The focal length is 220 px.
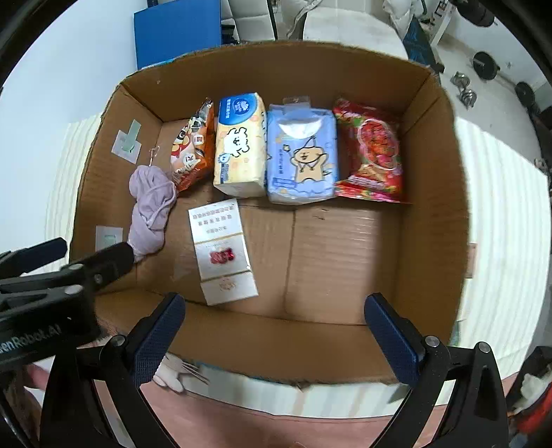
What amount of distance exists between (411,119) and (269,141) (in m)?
0.155

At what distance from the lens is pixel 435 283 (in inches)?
5.31

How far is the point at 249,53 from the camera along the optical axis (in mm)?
148

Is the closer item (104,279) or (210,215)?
(104,279)

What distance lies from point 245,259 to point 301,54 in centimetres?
20.5

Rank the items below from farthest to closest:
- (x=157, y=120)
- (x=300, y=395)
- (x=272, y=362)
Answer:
(x=157, y=120)
(x=300, y=395)
(x=272, y=362)

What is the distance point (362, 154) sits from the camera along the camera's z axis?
18.3 cm

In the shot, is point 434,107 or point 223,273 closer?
point 434,107

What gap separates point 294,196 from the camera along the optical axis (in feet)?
0.649

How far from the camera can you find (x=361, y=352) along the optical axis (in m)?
0.142

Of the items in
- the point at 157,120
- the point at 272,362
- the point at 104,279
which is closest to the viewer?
the point at 104,279

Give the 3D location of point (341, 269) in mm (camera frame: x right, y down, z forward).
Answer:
(68, 47, 214)

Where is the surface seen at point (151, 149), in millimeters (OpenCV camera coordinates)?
(-171, -105, 250)

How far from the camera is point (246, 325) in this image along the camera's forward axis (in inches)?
7.34

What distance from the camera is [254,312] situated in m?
0.221

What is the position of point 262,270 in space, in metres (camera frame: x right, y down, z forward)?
(-0.014, 0.049, 0.225)

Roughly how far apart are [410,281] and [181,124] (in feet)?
1.085

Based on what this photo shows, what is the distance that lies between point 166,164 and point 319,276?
23.3cm

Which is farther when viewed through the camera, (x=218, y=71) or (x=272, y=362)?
(x=218, y=71)

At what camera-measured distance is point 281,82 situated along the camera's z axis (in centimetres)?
18.4

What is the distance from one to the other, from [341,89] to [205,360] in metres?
0.261

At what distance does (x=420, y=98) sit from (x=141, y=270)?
14.95 inches

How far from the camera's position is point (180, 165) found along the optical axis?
0.656 feet
